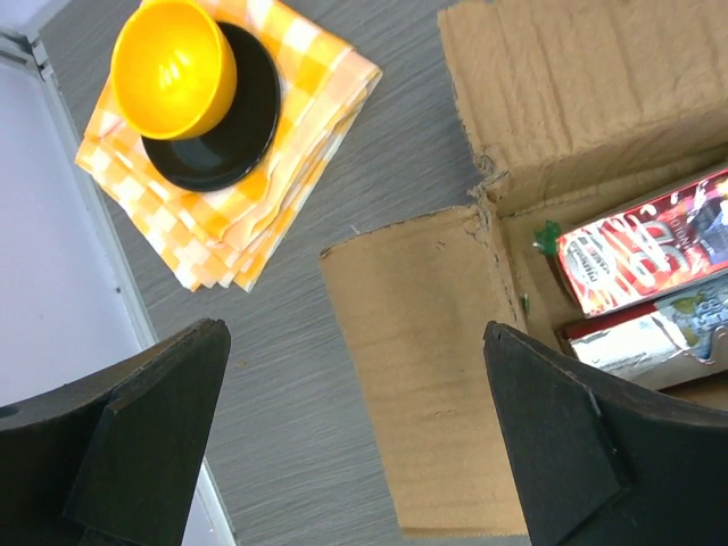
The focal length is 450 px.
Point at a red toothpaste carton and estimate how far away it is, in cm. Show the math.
Position in the image: (640, 253)
Edge pixels: (639, 205), (673, 289)
Span in the image = √((673 − 639)² + (289 − 205)²) = 91 px
Actual span ≈ 5.4 cm
Distance = focal length × actual span / span in the image = 450 × 5.4 / 91 = 26.7 cm
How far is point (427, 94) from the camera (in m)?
0.358
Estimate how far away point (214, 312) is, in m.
0.433
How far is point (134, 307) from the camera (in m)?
0.470
